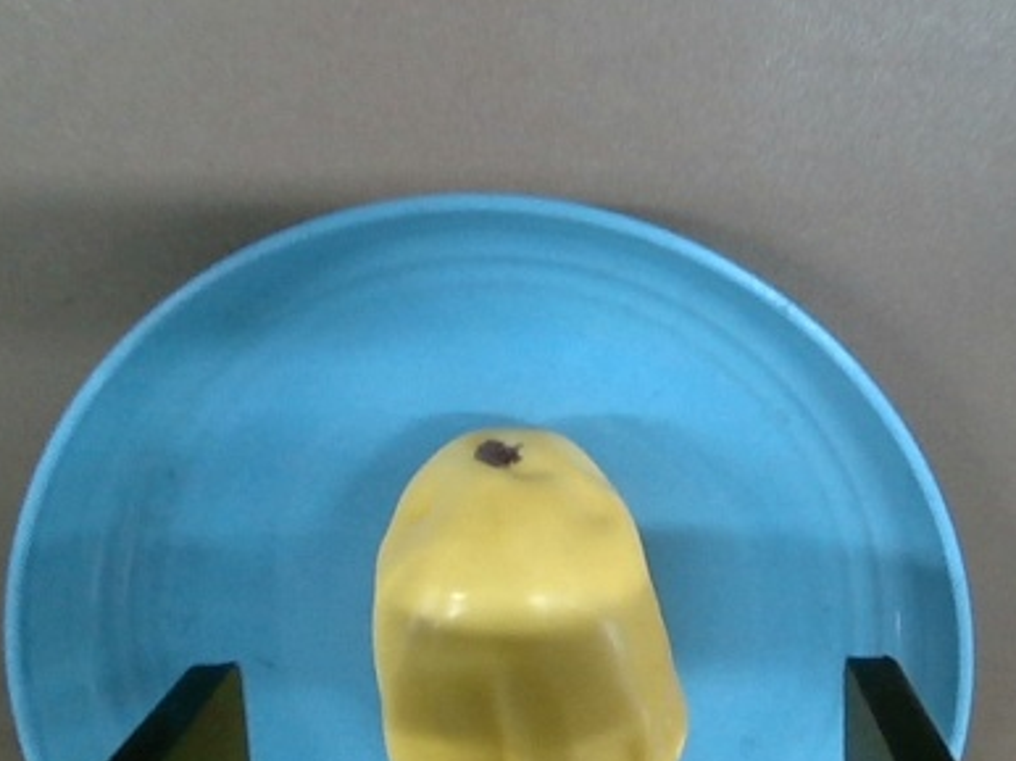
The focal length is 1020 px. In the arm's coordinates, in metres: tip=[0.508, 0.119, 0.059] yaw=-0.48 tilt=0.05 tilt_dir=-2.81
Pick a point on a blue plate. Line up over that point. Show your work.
Blue plate: at (243, 448)
Where the gripper would land: (548, 682)
Gap right in the image: about -0.069 m
Gap up in the image: about 0.025 m
Image right, in the arm's axes = (cos(yaw), sin(yaw)) = (cos(-0.48), sin(-0.48)) = (0.887, -0.462)
Image up, in the arm's axes = (-sin(yaw), cos(yaw)) = (0.462, 0.887)
Move = gap right * image right + gap up * image up = -0.069 * (0.887, -0.462) + 0.025 * (0.462, 0.887) = (-0.050, 0.054) m
New position = tip + move = (0.508, 0.119) + (-0.050, 0.054) = (0.458, 0.173) m
Distance to move = sqrt((-0.050)^2 + 0.054^2) = 0.074 m
Lined up to begin with (within 0.02 m)? 0.074 >= 0.02, so no
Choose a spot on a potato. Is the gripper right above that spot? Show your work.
Potato: at (527, 667)
Where the gripper would land: (548, 682)
Gap right in the image: about -0.003 m
Gap up in the image: about 0.003 m
Image right, in the arm's axes = (cos(yaw), sin(yaw)) = (cos(-0.48), sin(-0.48)) = (0.887, -0.462)
Image up, in the arm's axes = (-sin(yaw), cos(yaw)) = (0.462, 0.887)
Move = gap right * image right + gap up * image up = -0.003 * (0.887, -0.462) + 0.003 * (0.462, 0.887) = (-0.001, 0.004) m
New position = tip + move = (0.508, 0.119) + (-0.001, 0.004) = (0.507, 0.123) m
Distance to move = sqrt((-0.001)^2 + 0.004^2) = 0.004 m
Lined up (within 0.02 m)? 0.004 < 0.02, so yes
